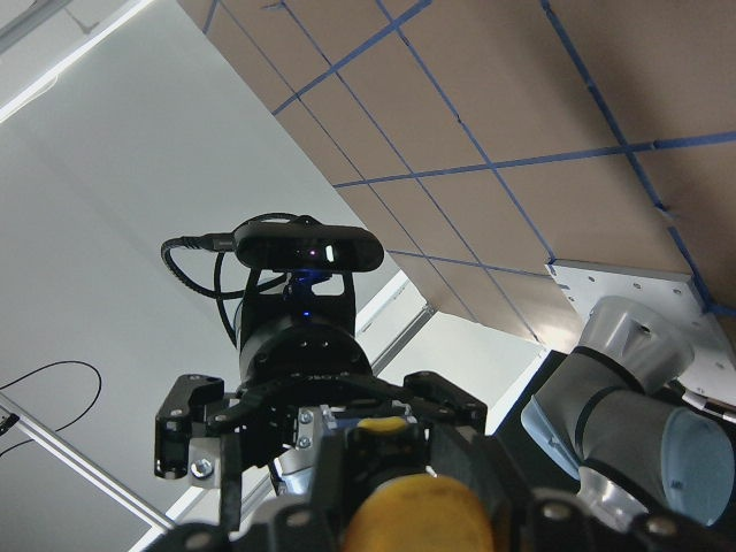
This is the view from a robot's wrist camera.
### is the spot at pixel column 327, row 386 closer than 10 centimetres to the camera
nope

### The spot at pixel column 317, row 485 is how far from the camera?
The camera is 12.9 centimetres from the spot at pixel column 317, row 485.

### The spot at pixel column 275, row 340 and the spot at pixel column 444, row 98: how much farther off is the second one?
Around 47.0 centimetres deeper.

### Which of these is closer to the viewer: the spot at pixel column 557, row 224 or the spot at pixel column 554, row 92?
Pretty sure it's the spot at pixel column 554, row 92.

